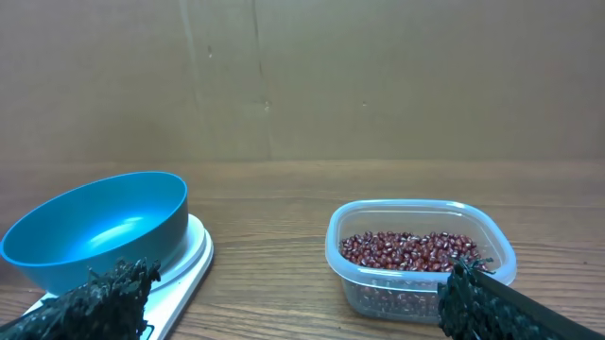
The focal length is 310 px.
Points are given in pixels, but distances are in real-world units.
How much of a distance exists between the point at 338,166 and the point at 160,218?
0.336 m

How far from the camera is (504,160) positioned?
0.566 meters

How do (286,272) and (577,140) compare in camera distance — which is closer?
(286,272)

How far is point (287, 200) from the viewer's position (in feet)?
1.636

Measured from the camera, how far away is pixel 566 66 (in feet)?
1.639

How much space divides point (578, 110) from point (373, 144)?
0.347m

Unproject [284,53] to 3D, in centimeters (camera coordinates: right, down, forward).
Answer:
(-2.9, -21.2, 56.4)

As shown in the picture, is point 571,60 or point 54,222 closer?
point 54,222

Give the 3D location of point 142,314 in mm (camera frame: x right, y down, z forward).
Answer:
(-48, 44, 93)

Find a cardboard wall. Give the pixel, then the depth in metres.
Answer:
(302, 76), 0.576 metres

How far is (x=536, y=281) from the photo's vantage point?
312 millimetres

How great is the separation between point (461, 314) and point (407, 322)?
224 mm

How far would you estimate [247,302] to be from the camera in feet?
1.044

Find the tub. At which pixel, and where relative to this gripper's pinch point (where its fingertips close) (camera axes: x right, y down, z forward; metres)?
[422,282], offset (0.095, 0.054, 0.142)

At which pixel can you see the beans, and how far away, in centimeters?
[411,249], 30.5 centimeters

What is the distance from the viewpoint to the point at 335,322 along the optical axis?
0.289 m

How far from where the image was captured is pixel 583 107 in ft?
1.704

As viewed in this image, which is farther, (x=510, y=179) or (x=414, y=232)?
(x=510, y=179)

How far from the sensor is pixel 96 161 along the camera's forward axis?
0.732 m

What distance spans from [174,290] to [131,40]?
51.6cm

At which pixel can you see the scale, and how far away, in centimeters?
[184,269], 32.8 centimeters
